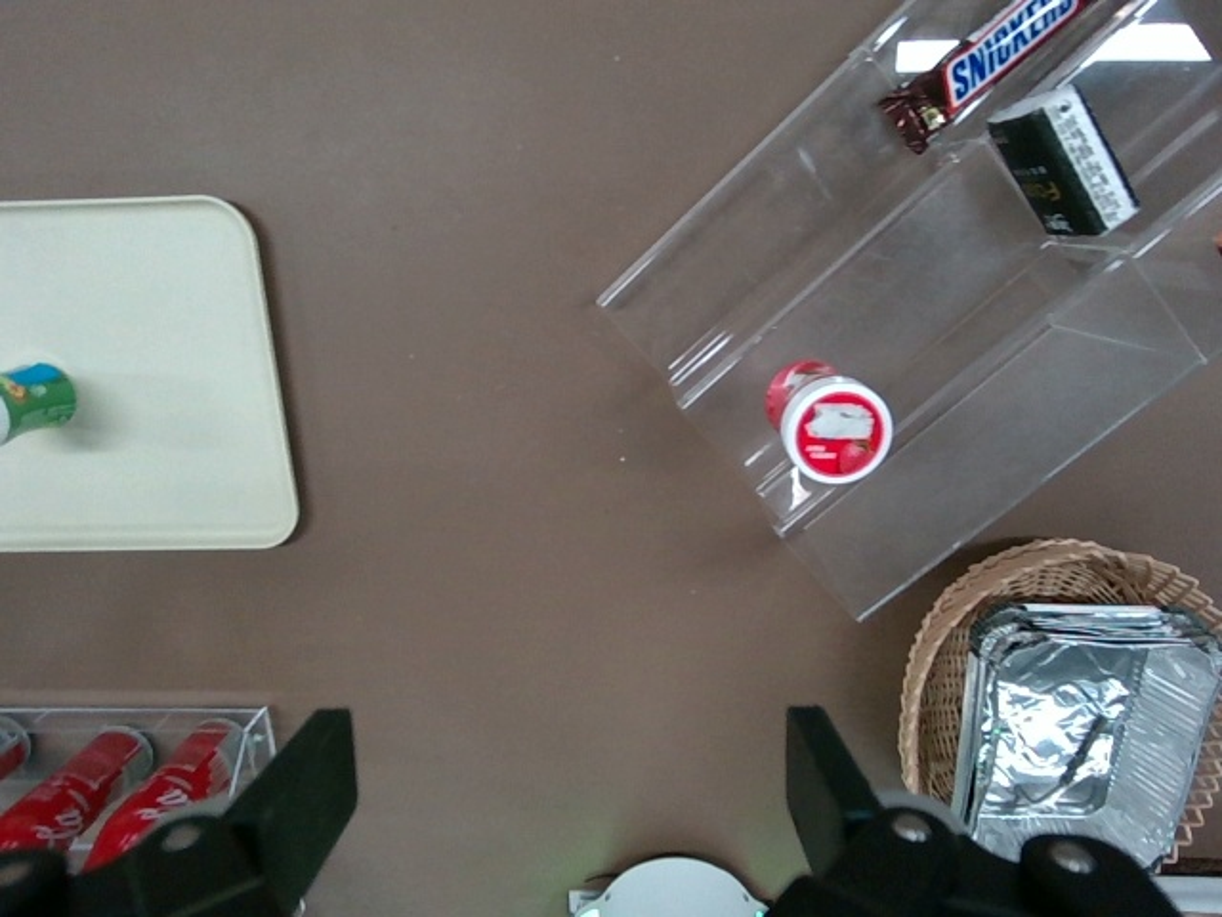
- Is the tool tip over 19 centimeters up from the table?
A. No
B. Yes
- B
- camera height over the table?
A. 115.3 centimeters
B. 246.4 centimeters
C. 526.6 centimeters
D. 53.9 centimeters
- D
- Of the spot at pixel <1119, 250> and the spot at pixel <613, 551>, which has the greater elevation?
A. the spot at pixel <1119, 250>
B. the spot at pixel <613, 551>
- A
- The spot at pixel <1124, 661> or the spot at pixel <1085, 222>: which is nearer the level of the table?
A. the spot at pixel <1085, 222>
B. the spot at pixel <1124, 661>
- B
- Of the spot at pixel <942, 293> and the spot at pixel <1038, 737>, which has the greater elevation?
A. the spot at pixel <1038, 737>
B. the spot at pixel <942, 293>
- B
